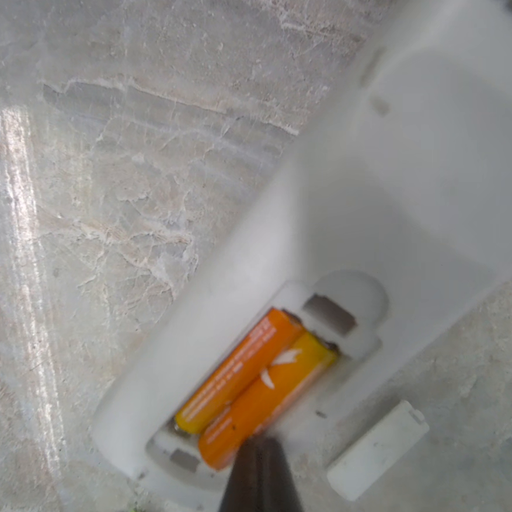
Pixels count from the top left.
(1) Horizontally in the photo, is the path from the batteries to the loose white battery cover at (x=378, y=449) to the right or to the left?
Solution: right
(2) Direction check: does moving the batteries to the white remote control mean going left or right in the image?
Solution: right
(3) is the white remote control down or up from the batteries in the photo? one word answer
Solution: up
